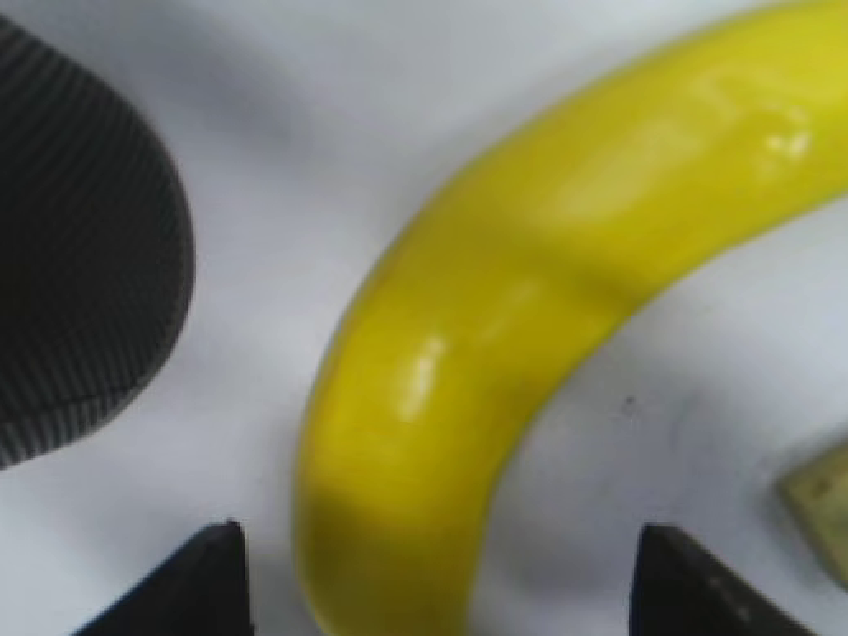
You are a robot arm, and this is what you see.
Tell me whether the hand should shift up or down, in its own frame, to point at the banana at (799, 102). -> It's up in the gripper's frame.
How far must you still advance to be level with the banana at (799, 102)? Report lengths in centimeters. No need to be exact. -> That'd be 4 cm.
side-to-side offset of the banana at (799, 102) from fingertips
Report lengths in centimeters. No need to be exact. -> Roughly 6 cm right for the banana at (799, 102).
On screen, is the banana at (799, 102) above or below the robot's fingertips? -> The banana at (799, 102) appears above the robot's fingertips in the picture.
